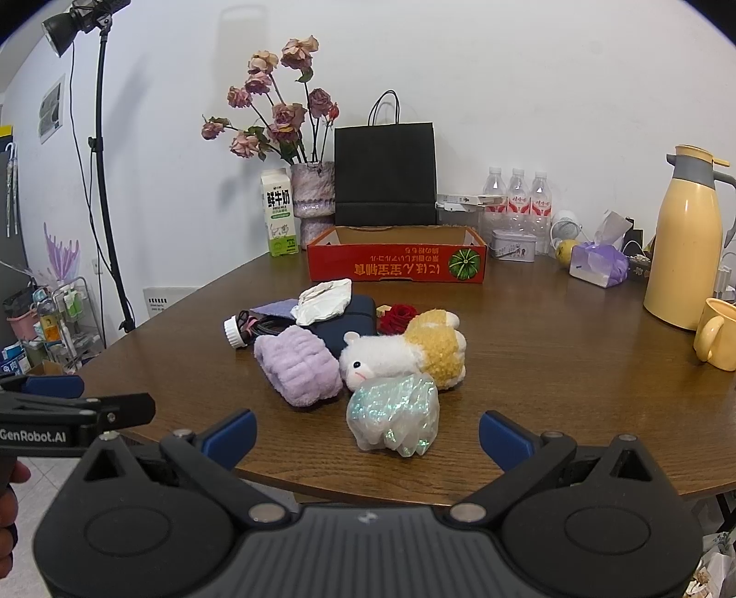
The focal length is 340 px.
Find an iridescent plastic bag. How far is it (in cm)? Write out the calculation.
Position in the image: (394, 414)
Edge pixels: (347, 422), (438, 412)
Size in the image = √((438 − 347)² + (422 − 412)²) = 92 px
Real size ≈ 6.4 cm
Depth = focal length × real size ÷ size in the image = 340 × 6.4 ÷ 92 = 23.7 cm
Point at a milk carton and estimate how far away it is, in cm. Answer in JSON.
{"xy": [274, 181], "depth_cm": 79.1}
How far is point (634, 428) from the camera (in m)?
0.237
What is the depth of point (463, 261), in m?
0.581
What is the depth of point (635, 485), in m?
0.052
